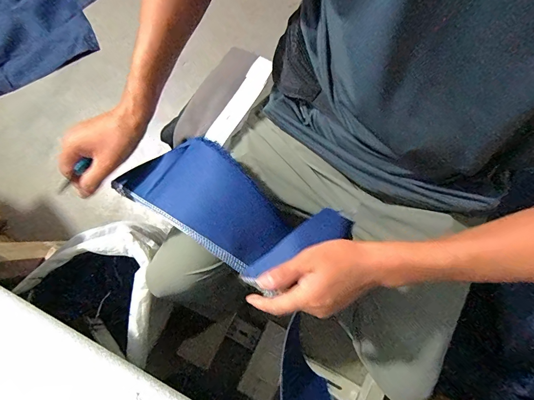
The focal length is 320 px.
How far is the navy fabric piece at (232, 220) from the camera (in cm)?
45.3
